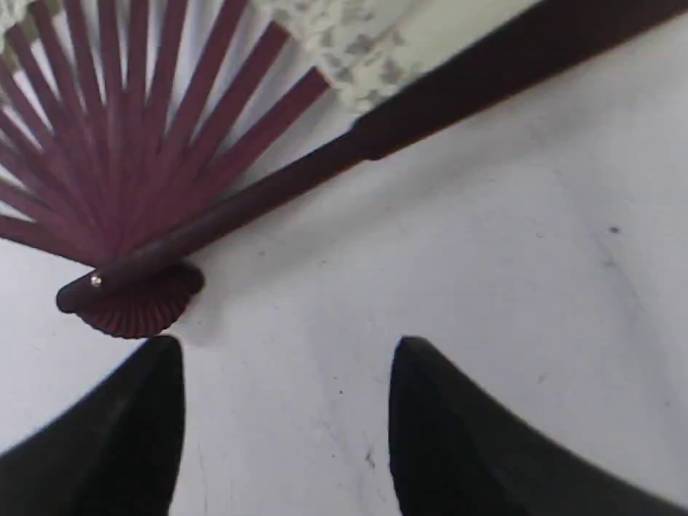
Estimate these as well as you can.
Operator: Euclidean distance, fingertips → the pivot at (97, 281)? Measure in mm. Tell me briefly.
Robot: That's about 129 mm.
